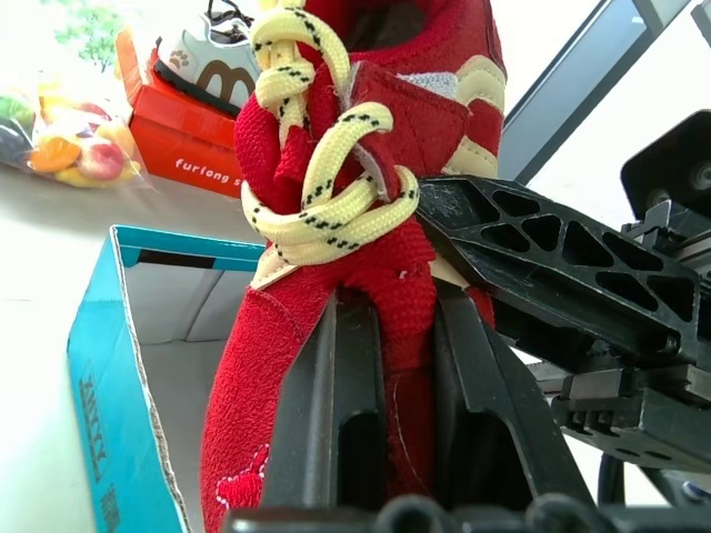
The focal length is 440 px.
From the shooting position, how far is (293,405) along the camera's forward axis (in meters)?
0.063

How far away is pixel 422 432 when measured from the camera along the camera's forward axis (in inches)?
2.81

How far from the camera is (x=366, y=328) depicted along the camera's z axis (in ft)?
0.230

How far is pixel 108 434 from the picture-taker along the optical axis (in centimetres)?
19.8

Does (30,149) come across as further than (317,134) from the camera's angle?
Yes

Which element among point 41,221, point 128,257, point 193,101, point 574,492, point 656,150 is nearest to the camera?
point 574,492

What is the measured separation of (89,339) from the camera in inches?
8.97

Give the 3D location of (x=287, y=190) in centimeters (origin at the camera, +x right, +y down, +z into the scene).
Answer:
(-1.4, -1.6, 9.1)

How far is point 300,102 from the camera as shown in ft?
0.290

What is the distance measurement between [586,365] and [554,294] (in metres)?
0.030

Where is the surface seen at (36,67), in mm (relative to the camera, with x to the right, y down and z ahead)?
(-254, -161, 345)

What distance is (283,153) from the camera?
8.8 cm

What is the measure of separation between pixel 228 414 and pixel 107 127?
1.154 feet

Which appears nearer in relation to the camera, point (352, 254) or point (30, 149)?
point (352, 254)

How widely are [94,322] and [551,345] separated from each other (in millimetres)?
216

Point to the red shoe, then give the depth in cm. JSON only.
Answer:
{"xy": [377, 167], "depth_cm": 7.6}

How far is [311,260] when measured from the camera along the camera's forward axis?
84 mm
